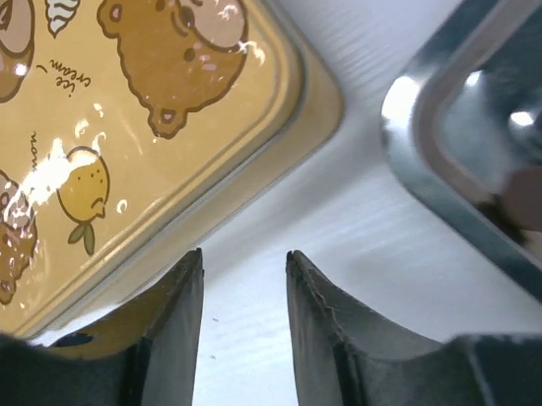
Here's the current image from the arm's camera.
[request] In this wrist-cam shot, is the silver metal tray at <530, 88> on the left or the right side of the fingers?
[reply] Right
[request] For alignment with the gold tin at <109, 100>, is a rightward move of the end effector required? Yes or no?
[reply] No
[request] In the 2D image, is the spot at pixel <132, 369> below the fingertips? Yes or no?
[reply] Yes
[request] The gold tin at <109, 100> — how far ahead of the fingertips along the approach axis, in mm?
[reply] 47 millimeters
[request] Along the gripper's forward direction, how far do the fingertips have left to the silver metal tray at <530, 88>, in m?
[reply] 0.051 meters
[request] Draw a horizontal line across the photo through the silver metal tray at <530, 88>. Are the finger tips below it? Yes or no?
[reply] Yes
